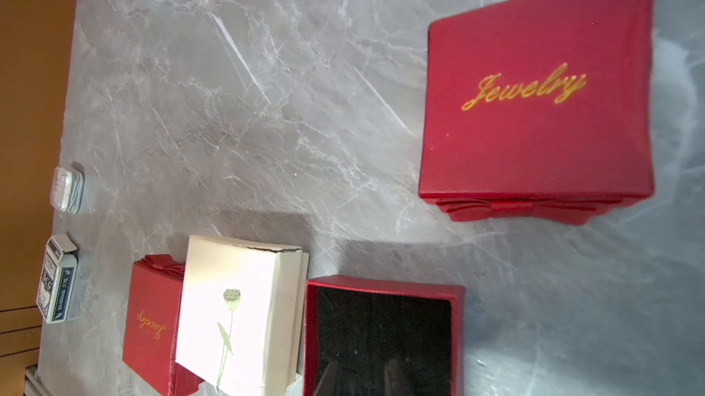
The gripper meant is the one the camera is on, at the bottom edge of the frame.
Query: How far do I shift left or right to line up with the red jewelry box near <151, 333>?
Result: left by 0.174m
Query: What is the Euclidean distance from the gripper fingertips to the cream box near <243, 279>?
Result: 0.102m
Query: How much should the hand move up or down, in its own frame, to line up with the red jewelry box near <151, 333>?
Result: down by 0.080m
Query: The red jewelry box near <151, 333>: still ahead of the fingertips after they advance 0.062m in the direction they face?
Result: yes
